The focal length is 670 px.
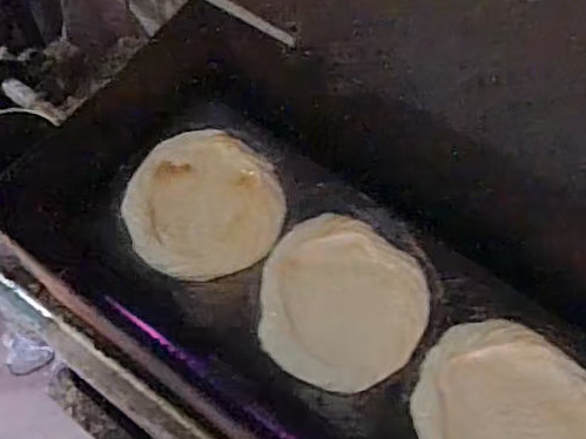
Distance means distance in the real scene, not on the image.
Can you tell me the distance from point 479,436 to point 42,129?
517mm

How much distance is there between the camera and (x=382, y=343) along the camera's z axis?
1.764 feet

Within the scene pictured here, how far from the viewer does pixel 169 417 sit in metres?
0.654

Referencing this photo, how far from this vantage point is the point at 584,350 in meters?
0.539

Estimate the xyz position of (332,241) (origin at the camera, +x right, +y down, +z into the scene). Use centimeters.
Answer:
(3.4, 1.8, 57.1)

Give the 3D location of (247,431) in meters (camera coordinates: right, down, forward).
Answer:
(-0.045, 0.206, 0.653)

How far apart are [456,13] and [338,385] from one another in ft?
0.999

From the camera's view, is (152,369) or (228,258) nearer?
(228,258)

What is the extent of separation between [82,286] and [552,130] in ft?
1.587

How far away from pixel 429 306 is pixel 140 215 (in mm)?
259

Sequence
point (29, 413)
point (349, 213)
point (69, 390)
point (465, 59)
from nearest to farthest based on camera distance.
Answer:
point (465, 59) < point (349, 213) < point (69, 390) < point (29, 413)

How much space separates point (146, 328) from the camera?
0.708m

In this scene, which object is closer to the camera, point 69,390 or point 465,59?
point 465,59

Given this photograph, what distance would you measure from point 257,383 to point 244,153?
235 mm

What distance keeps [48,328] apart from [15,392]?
0.663 m

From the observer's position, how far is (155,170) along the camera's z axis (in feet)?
1.977

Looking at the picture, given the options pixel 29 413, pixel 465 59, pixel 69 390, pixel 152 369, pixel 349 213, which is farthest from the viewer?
pixel 29 413

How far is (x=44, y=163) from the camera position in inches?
27.81

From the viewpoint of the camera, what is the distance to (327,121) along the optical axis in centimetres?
59.8

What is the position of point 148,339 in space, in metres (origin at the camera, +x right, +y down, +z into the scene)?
(-0.152, 0.127, 0.704)

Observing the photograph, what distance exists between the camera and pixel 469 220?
55.5 centimetres

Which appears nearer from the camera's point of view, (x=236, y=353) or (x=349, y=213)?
(x=349, y=213)

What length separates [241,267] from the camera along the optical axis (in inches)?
22.69
